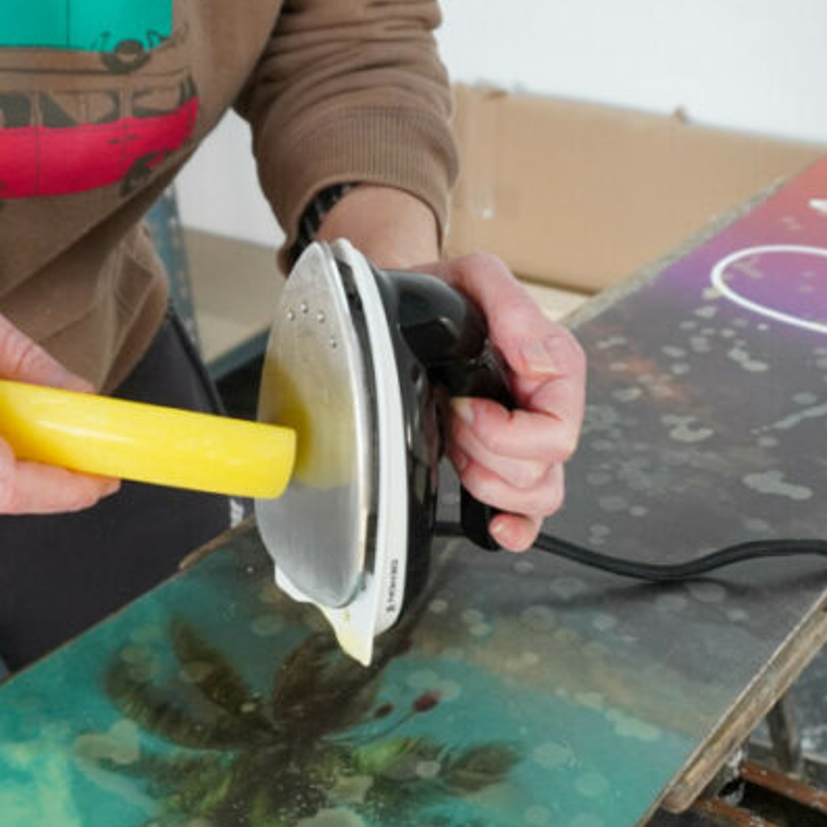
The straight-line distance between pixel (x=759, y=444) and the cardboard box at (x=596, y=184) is 1.3 m.
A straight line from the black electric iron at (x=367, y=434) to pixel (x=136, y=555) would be 0.4 m long.
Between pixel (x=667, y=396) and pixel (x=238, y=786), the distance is 0.4 m.
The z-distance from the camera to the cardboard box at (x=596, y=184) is 2.4 m.
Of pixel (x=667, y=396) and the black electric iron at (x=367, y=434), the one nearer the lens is the black electric iron at (x=367, y=434).
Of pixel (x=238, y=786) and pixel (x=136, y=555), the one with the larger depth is pixel (x=136, y=555).
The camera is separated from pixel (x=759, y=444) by 1.2 m.
